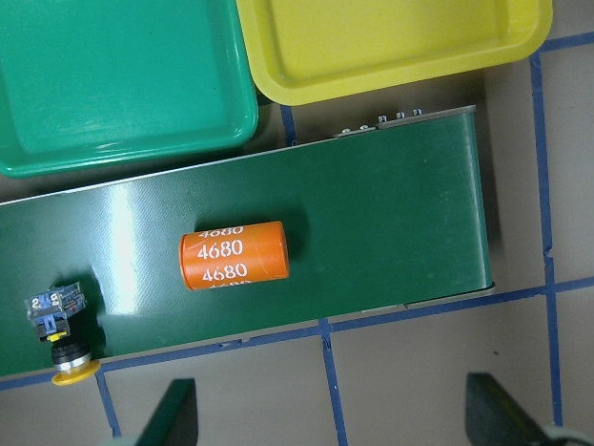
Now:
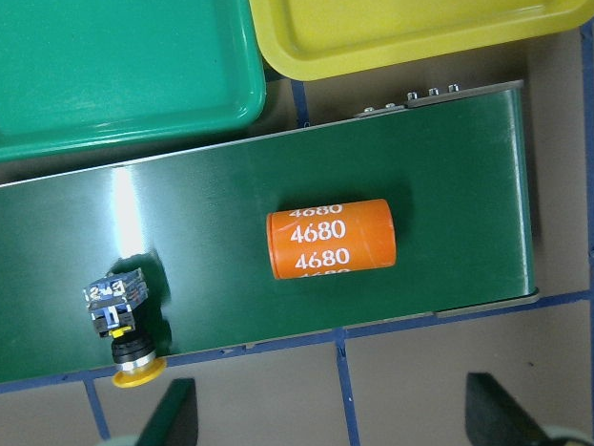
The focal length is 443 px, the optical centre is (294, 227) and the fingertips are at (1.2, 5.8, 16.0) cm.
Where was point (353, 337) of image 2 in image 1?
[337, 330]
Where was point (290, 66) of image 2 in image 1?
[278, 93]
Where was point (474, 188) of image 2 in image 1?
[432, 198]
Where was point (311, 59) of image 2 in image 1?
[297, 87]
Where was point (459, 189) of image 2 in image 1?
[418, 200]
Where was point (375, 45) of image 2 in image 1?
[351, 75]
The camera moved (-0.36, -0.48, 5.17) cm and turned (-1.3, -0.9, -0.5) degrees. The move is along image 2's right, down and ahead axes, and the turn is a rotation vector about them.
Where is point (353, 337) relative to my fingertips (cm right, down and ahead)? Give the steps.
Match in image 1: (337, 330)
Lens distortion: small
With the camera's turn undone = (337, 330) rotated by (1.3, 0.9, 0.5) degrees = (343, 320)
Shift in y = 320 − 337 = -17 px
Pixels from centre = 320 − 227 = 93 px
Depth = (focal length × move down − pixels from centre × move ahead) / shift = (443 × (-0.48) − 93 × 5.17) / (-17) = (-212.64 − 480.81) / (-17) = -693.45 / (-17) = 40.8 cm
Right of the camera = (x − centre x) × depth / focal length = (353 − 294) × 40.8 / 443 = 5.4 cm
Down from the camera = (y − centre y) × depth / focal length = (337 − 227) × 40.8 / 443 = 10.1 cm
Offset = (right, down, depth) − fingertips = (5.4, 10.1, 40.8) − (1.2, 5.8, 16.0) = (4.2, 4.3, 24.8) cm
Between the fingers? no
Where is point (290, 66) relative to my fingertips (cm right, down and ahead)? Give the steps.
Match in image 1: (278, 93)
Lens distortion: small
With the camera's turn undone = (278, 93) rotated by (1.3, 0.9, 0.5) degrees = (286, 82)
Shift in y = 82 − 66 = 16 px
Pixels from centre = 82 − 227 = -145 px
Depth = (focal length × move down − pixels from centre × move ahead) / shift = (443 × (-0.48) − (-145) × 5.17) / 16 = (-212.64 − (-749.65)) / 16 = 537.01 / 16 = 33.6 cm
Right of the camera = (x − centre x) × depth / focal length = (290 − 294) × 33.6 / 443 = -0.3 cm
Down from the camera = (y − centre y) × depth / focal length = (66 − 227) × 33.6 / 443 = -12.2 cm
Offset = (right, down, depth) − fingertips = (-0.3, -12.2, 33.6) − (1.2, 5.8, 16.0) = (-1.5, -18.0, 17.6) cm
Between the fingers? no
